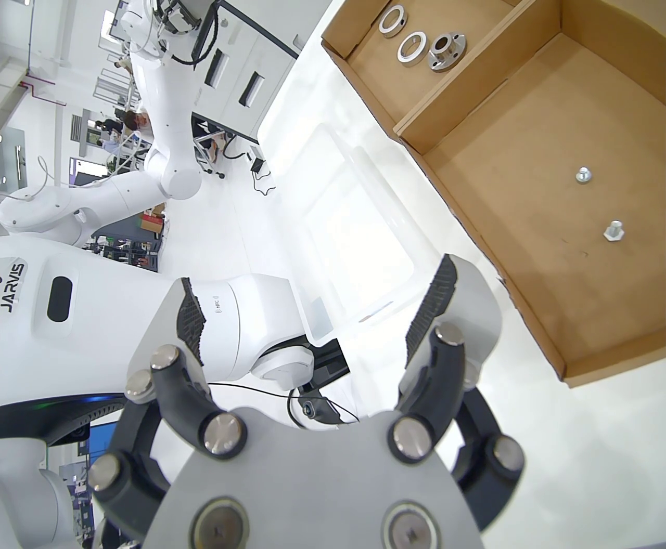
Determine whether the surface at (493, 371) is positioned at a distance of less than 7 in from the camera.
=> No.
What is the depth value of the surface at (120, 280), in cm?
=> 38.9 cm.
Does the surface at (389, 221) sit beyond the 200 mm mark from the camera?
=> Yes.
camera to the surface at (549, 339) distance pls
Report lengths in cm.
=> 23.1 cm.
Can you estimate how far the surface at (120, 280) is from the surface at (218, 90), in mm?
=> 803 mm.
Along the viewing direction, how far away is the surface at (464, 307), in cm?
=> 7.7 cm.
